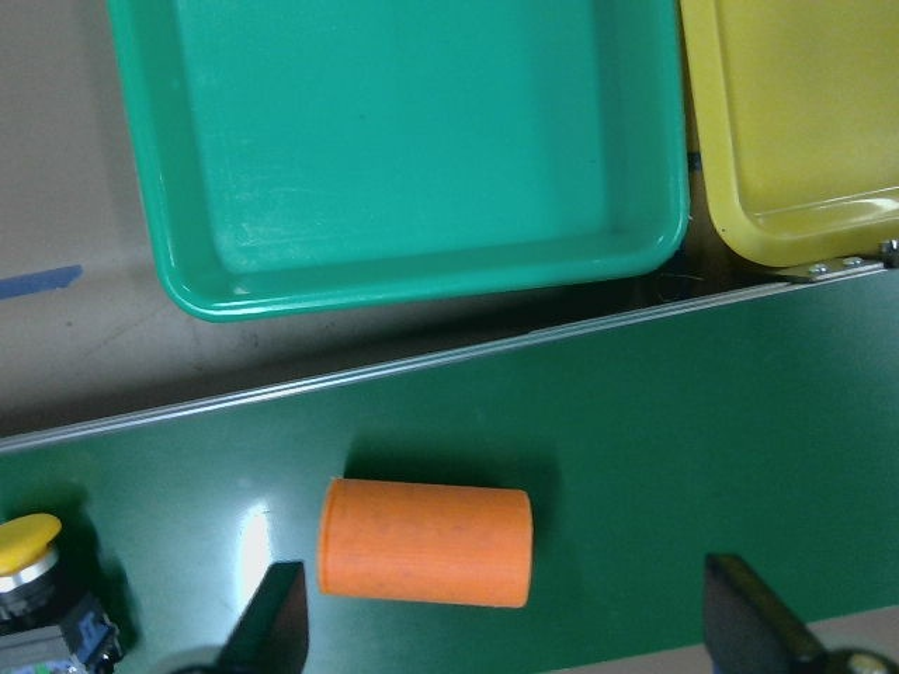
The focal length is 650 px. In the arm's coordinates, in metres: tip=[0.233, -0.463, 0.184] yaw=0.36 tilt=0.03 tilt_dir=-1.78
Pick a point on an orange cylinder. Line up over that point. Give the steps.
Orange cylinder: pixel (408, 541)
Where the gripper would land: (485, 441)
Error right in the picture ≈ -0.032 m
Error up in the picture ≈ -0.031 m
Picture right, in the arm's axes = (cos(yaw), sin(yaw)) = (cos(0.36), sin(0.36)) = (0.936, 0.352)
Picture up, in the arm's axes = (-sin(yaw), cos(yaw)) = (-0.352, 0.936)
Move = error right × picture right + error up × picture up = -0.032 × (0.936, 0.352) + (-0.031) × (-0.352, 0.936) = (-0.019, -0.040) m
Goal = tip + move = (0.233, -0.463) + (-0.019, -0.040) = (0.214, -0.503) m
Distance to move = √((-0.019)² + (-0.040)²) = 0.044 m
Lined up to begin with (within 0.02 m)? 0.044 ≥ 0.02, so no
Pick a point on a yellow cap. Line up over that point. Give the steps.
Yellow cap: pixel (25, 537)
Where the gripper would land: (485, 441)
Error right in the picture ≈ -0.184 m
Error up in the picture ≈ -0.030 m
Picture right, in the arm's axes = (cos(yaw), sin(yaw)) = (cos(0.36), sin(0.36)) = (0.936, 0.352)
Picture up, in the arm's axes = (-sin(yaw), cos(yaw)) = (-0.352, 0.936)
Move = error right × picture right + error up × picture up = -0.184 × (0.936, 0.352) + (-0.030) × (-0.352, 0.936) = (-0.162, -0.093) m
Goal = tip + move = (0.233, -0.463) + (-0.162, -0.093) = (0.071, -0.556) m
Distance to move = √((-0.162)² + (-0.093)²) = 0.187 m
Lined up to begin with (within 0.02 m)? 0.187 ≥ 0.02, so no
